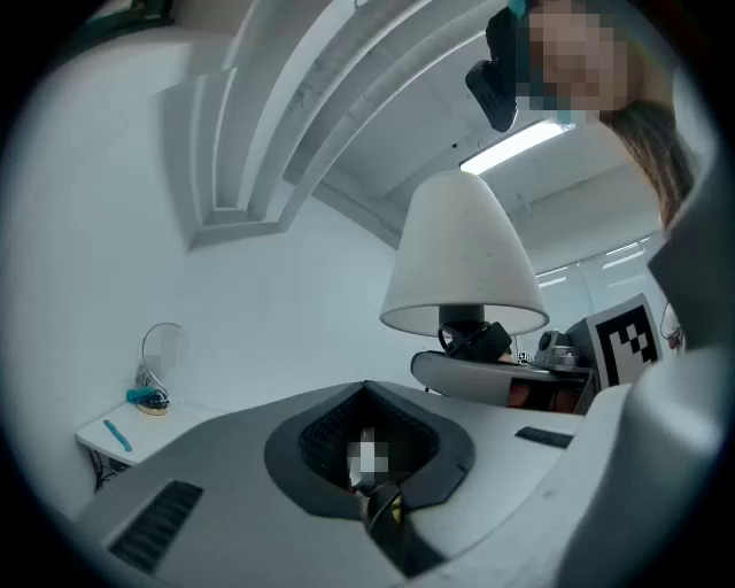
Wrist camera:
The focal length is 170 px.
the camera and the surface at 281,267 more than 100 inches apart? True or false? false
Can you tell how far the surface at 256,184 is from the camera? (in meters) 0.855 meters
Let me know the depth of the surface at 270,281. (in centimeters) 108.1 centimeters
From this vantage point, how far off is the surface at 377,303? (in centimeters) 168.4 centimeters
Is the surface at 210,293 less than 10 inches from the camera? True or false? false
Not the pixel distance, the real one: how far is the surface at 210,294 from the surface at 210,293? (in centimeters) 0.7 centimeters
